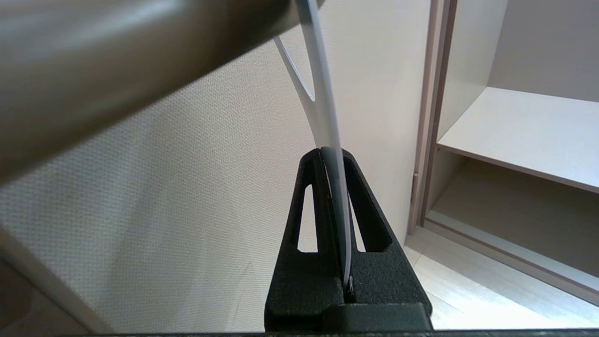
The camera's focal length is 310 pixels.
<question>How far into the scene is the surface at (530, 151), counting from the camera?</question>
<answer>About 84.1 centimeters.</answer>
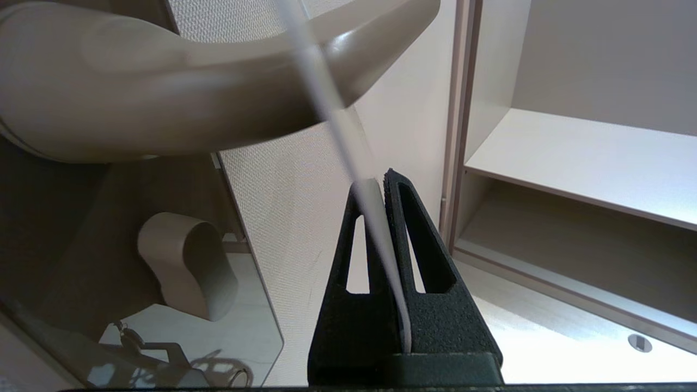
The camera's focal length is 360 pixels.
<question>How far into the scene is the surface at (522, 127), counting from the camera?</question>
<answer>About 116.4 centimeters.</answer>
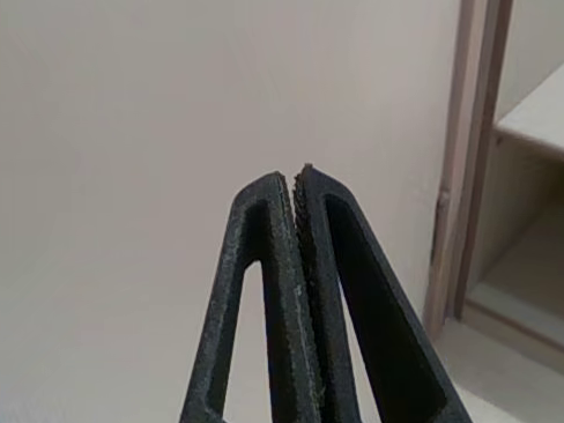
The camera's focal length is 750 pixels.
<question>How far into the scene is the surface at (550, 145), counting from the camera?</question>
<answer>About 99.6 centimeters.</answer>
